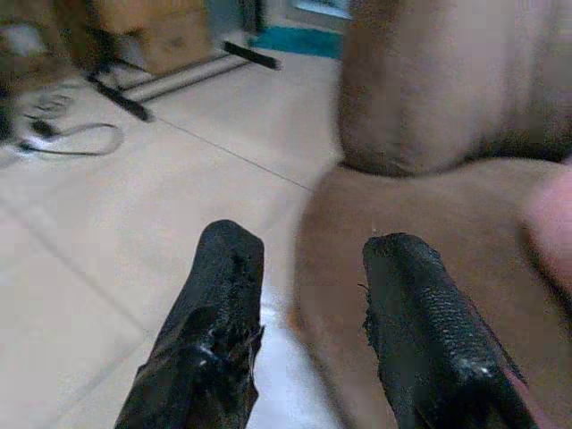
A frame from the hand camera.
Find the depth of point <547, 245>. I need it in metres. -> The camera is 0.311 metres from point <547, 245>.
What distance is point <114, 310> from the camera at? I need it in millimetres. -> Looks like 748 millimetres.
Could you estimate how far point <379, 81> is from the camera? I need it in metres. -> That's 0.389 metres.
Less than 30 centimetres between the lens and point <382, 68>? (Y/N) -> N
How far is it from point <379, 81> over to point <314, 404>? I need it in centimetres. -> Somewhere around 32.3 centimetres.
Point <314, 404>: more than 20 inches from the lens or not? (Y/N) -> N
